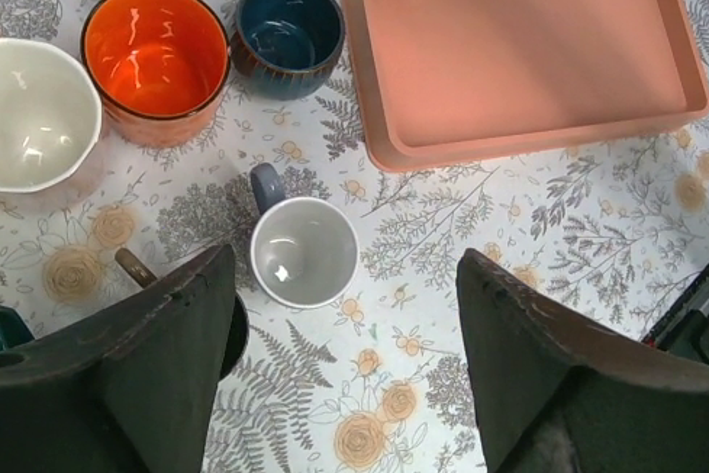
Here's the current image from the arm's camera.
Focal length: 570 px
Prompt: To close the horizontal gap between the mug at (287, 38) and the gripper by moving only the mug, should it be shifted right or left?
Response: right

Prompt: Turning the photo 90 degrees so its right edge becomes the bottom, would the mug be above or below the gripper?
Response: above

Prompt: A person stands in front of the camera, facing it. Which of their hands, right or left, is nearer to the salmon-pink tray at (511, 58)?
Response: left

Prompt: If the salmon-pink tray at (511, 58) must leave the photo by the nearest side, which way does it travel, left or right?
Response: right

